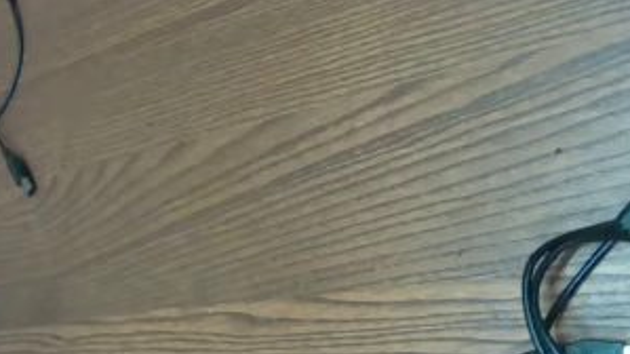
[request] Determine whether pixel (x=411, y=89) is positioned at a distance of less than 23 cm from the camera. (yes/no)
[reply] no
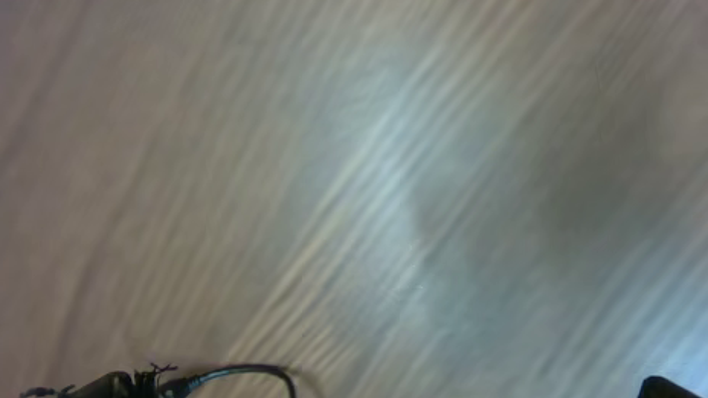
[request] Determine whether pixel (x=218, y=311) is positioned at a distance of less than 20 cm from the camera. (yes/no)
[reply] no
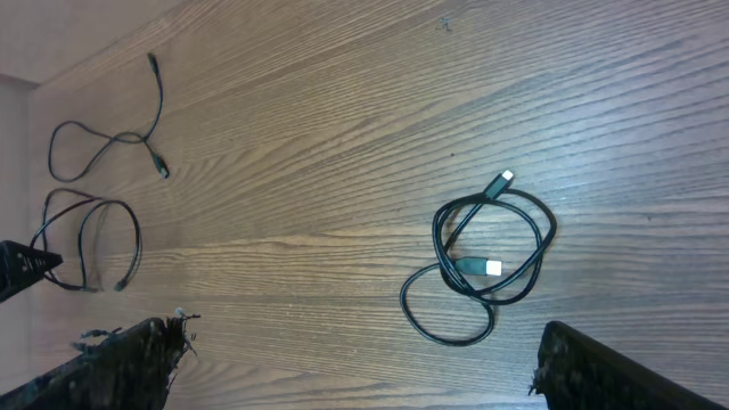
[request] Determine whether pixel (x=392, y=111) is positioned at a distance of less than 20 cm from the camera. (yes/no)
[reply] no
